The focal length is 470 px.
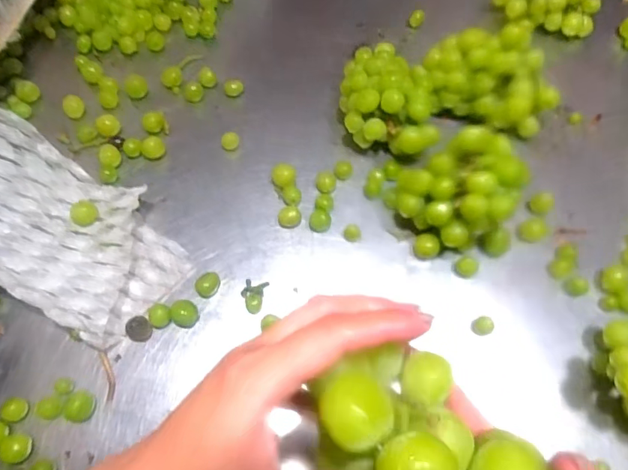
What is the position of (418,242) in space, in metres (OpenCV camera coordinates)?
(0.117, 0.008, 0.525)

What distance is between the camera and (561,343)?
498 millimetres

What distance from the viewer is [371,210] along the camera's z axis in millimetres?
559

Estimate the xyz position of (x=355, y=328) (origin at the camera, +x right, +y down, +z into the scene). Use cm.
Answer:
(1.7, 3.8, 19.0)

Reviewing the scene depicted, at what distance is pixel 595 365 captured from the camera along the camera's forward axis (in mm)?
479

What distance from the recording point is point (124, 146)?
57.2cm

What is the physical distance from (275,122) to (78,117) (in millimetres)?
257

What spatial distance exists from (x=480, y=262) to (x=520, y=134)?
0.197m

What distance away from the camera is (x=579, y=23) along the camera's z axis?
0.689 metres

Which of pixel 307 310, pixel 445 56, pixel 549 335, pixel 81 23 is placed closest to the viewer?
pixel 307 310

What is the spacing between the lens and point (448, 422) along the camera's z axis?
198mm

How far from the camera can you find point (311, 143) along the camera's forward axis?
609 millimetres

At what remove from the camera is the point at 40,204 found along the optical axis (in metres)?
0.521

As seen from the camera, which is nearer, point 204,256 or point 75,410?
point 75,410

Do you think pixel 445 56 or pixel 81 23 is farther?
pixel 81 23

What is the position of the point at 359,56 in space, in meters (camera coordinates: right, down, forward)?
(0.058, -0.225, 0.590)

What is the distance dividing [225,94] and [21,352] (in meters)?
0.390

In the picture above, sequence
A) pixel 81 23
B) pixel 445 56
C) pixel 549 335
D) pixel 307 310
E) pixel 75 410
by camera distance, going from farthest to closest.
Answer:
pixel 81 23, pixel 445 56, pixel 549 335, pixel 75 410, pixel 307 310

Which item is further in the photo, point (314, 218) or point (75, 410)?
point (314, 218)

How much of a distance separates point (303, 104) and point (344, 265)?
0.240 meters

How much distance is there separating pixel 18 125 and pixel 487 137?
0.512m

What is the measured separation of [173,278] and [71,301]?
10.1 cm

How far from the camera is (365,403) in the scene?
0.178m
